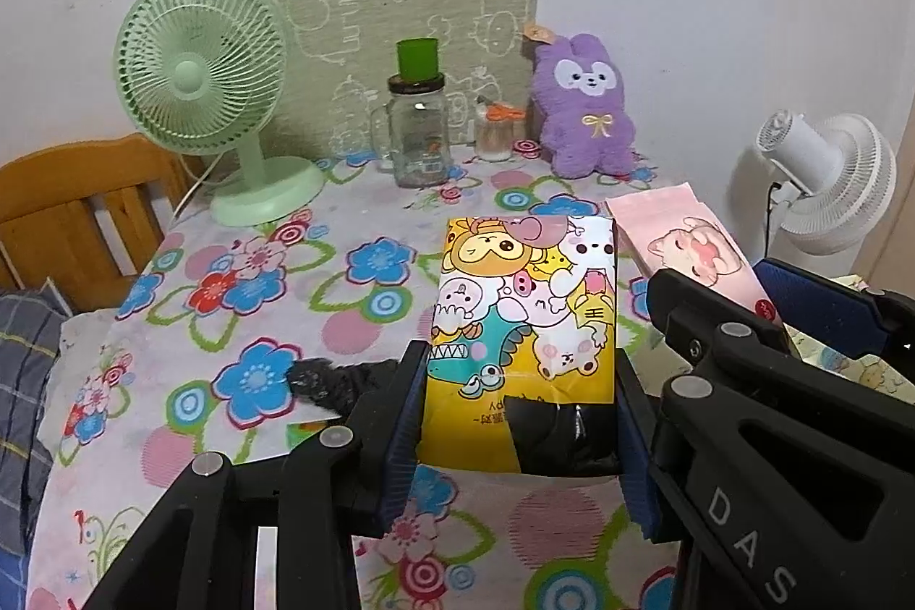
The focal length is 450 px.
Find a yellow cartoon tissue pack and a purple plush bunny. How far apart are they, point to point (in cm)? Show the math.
Yellow cartoon tissue pack: at (518, 391), depth ~ 9.6 cm
Purple plush bunny: at (587, 129), depth ~ 57.2 cm
Difference in the image plane ~ 20.2 cm
Depth difference = 57.2 - 9.6 = 47.6 cm
Total distance = sqrt(difference in the image plane**2 + depth difference**2) = sqrt(20.2**2 + 47.6**2) = 51.7 cm
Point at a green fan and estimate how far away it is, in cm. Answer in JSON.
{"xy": [202, 45], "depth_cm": 32.6}
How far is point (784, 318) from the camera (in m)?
0.126
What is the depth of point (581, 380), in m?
0.098
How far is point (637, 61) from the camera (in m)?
0.674
